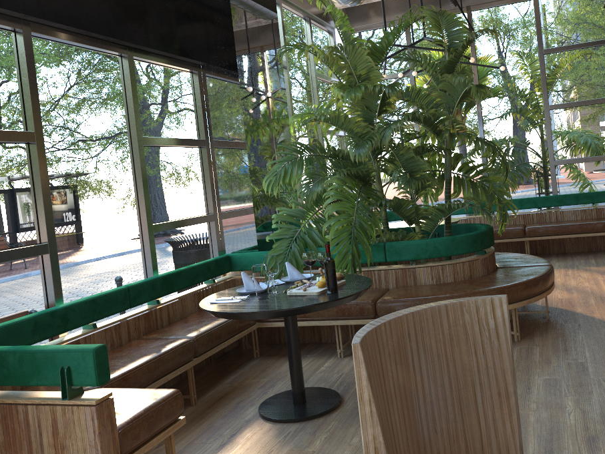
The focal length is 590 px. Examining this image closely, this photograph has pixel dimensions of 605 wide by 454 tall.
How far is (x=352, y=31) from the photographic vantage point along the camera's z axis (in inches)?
237

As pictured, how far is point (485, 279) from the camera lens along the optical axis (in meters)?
4.79

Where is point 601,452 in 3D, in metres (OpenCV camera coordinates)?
(1.42, 1.07, 2.76)

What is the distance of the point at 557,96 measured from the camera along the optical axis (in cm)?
823

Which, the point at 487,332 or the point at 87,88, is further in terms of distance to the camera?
the point at 87,88

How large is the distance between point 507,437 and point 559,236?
716 cm

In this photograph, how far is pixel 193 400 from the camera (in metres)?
4.19

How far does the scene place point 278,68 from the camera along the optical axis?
6283 mm

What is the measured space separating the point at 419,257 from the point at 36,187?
2.87 metres

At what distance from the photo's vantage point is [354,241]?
484cm

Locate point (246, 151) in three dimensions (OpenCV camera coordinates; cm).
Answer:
(-51, -70, 553)

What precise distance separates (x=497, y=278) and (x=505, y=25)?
5178 mm

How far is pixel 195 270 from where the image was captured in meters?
5.08

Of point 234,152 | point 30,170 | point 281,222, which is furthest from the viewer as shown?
point 281,222

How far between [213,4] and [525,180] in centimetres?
533

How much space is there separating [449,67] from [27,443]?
14.3 ft

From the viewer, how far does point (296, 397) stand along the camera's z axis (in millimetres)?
3874

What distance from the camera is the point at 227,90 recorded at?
5.53 metres

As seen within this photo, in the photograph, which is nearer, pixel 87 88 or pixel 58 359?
pixel 58 359

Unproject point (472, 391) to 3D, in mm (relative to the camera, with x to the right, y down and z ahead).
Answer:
(393, 380, 1364)

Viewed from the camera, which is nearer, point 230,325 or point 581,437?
point 581,437

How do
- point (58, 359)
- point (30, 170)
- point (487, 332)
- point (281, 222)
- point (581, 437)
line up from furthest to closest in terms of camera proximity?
point (281, 222)
point (30, 170)
point (581, 437)
point (58, 359)
point (487, 332)

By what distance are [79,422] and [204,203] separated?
3185mm
